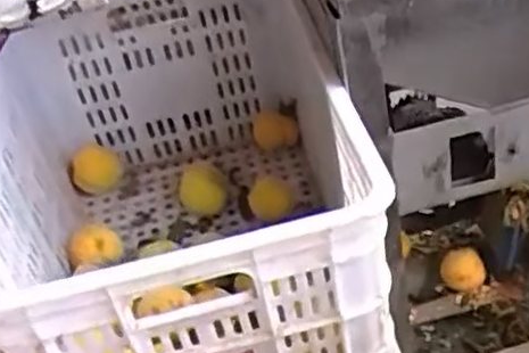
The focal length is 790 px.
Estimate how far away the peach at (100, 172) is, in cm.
106.5
